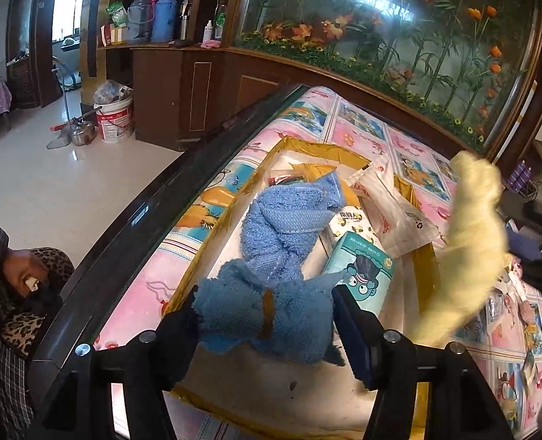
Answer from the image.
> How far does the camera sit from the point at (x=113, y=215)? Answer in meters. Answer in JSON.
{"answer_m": 1.067}
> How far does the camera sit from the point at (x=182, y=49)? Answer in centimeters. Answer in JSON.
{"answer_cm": 103.0}
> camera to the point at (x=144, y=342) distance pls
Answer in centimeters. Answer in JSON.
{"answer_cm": 6.7}
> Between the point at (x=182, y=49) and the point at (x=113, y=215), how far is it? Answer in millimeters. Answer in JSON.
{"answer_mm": 994}
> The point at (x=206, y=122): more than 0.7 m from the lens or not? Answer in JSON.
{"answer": true}
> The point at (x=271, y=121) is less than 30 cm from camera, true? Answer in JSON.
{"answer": false}
